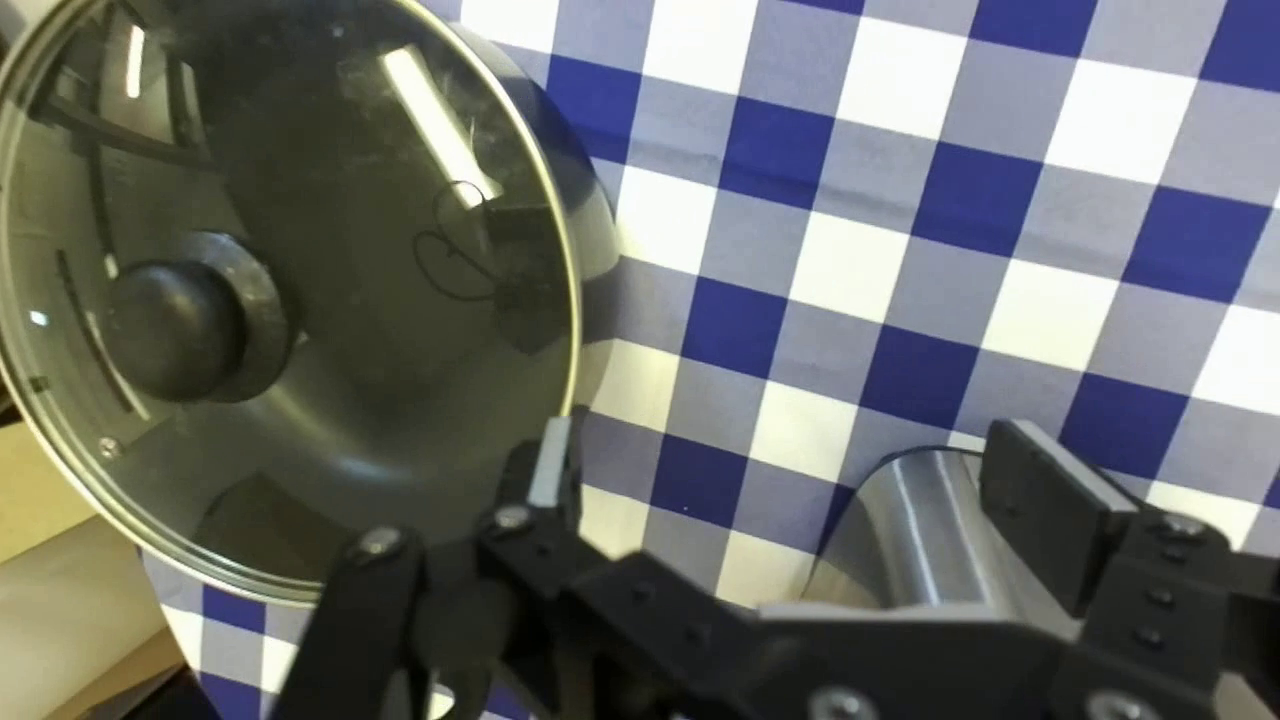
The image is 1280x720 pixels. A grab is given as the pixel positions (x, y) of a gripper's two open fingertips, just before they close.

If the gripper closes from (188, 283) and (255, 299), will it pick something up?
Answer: No

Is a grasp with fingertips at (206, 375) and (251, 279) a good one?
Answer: No

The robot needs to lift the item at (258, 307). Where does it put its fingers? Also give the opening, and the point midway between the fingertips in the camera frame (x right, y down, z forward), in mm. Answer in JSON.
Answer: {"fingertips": [[119, 251], [308, 400]], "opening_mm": 87, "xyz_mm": [-160, -13, 276]}

